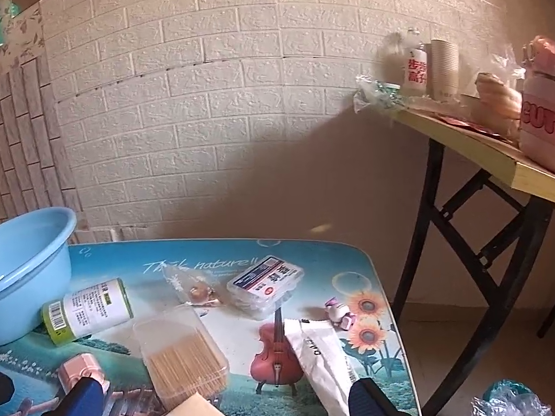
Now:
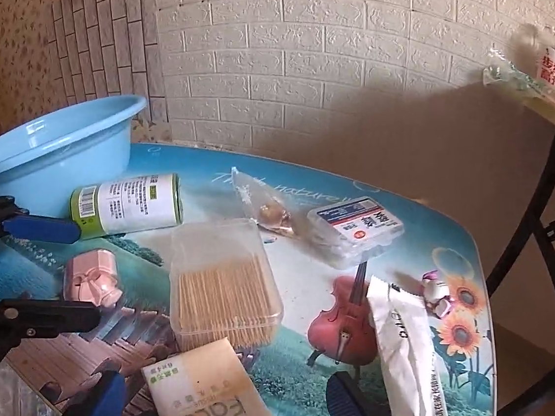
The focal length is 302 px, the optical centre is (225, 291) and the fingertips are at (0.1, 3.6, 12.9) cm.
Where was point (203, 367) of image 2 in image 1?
[188, 414]
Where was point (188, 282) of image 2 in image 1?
[155, 361]
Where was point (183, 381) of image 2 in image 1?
out of view
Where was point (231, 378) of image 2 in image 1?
[209, 415]
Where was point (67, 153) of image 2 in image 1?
[28, 278]
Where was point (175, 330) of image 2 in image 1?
[160, 397]
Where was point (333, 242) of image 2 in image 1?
[251, 301]
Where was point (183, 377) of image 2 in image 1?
out of view
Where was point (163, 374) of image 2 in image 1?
out of view
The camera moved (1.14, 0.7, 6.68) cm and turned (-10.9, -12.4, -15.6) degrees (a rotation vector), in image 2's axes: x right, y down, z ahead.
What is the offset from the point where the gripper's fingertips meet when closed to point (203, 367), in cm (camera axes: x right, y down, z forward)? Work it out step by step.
In image 1: (188, 414)
Lens distortion: too large to triangulate
Estimated depth ≈ 13.2 cm
Right of the camera = (x − centre x) × depth ÷ focal length = (203 − 225) × 13.2 ÷ 302 = -1.0 cm
Down from the camera = (y − centre y) × depth ÷ focal length = (367 − 291) × 13.2 ÷ 302 = 3.3 cm
From the fingertips = (right, down, depth) − fingertips = (-1.0, 3.3, 13.2) − (0.1, 3.6, 12.9) = (-1.1, -0.3, 0.3) cm
Between the fingers? yes
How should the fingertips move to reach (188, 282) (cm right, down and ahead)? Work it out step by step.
In image 1: (155, 361)
Lens distortion: too large to triangulate
Estimated depth ≈ 17.5 cm
Right of the camera = (x − centre x) × depth ÷ focal length = (188 − 225) × 17.5 ÷ 302 = -2.1 cm
Down from the camera = (y − centre y) × depth ÷ focal length = (282 − 291) × 17.5 ÷ 302 = -0.5 cm
From the fingertips = (right, down, depth) − fingertips = (-2.1, -0.5, 17.5) − (0.1, 3.6, 12.9) = (-2.2, -4.1, 4.6) cm
Between the fingers? no
